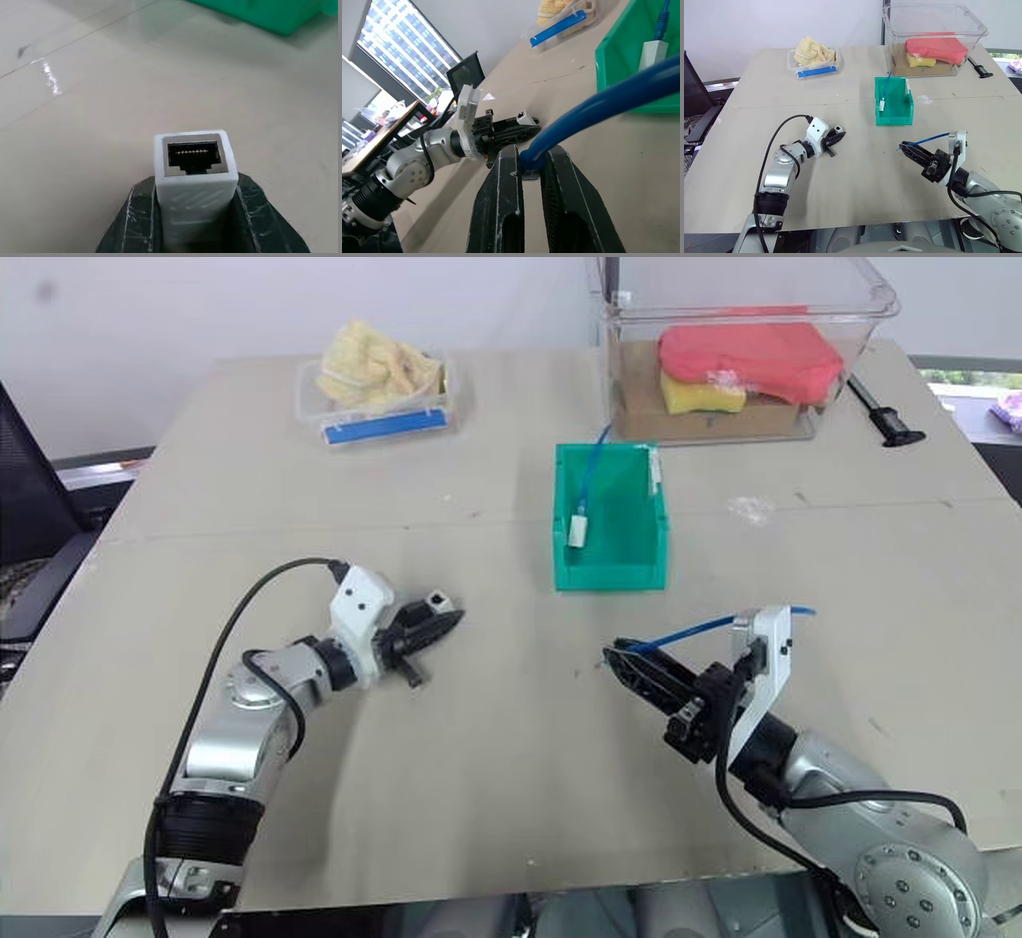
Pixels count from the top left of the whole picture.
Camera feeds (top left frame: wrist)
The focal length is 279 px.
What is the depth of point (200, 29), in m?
0.181
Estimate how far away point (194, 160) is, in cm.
7.9
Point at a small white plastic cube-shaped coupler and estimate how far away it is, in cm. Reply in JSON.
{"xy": [195, 182], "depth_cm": 6.9}
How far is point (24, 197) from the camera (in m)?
0.105
